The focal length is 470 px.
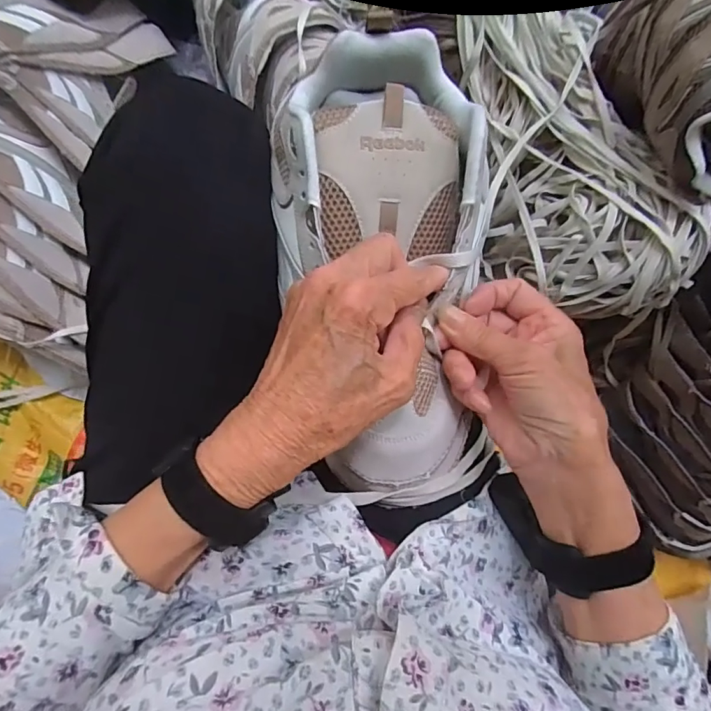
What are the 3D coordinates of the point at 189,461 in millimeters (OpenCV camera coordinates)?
(-82, 53, 232)

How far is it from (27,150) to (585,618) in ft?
2.232

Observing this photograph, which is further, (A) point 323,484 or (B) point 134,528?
(A) point 323,484

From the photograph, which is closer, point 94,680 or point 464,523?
point 94,680

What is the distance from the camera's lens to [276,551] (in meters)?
0.259

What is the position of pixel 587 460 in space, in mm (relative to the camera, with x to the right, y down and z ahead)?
(123, 56, 249)

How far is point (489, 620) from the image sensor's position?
10.33 inches

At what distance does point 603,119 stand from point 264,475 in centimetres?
49.3

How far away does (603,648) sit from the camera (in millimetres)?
268

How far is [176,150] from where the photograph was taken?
0.268 meters

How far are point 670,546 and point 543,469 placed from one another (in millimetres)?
564

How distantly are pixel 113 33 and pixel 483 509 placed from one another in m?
0.682

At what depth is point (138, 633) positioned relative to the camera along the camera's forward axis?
229 millimetres

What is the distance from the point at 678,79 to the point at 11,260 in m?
0.677

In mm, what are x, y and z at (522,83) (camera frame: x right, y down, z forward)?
(171, -280, 482)

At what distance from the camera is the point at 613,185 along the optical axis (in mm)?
461

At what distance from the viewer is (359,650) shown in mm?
208

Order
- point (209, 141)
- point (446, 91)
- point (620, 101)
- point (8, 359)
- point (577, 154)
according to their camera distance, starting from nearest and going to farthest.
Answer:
point (209, 141)
point (446, 91)
point (577, 154)
point (620, 101)
point (8, 359)

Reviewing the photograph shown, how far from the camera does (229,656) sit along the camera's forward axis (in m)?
0.199

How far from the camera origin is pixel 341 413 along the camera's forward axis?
225 mm

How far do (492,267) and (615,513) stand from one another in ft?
1.207

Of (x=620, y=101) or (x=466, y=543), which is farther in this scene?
(x=620, y=101)

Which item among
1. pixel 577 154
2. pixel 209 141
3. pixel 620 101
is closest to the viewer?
pixel 209 141
